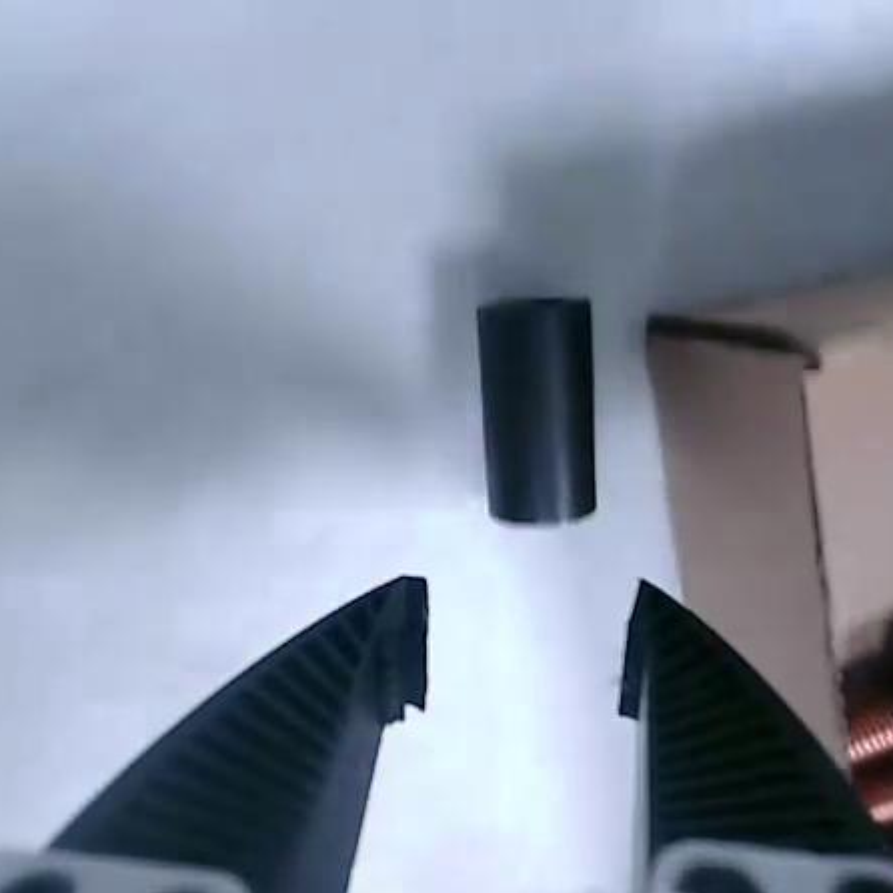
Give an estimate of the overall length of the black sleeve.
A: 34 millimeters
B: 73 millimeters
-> A
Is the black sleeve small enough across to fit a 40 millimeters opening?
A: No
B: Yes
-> B
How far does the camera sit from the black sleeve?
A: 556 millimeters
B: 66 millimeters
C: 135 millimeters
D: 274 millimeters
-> C
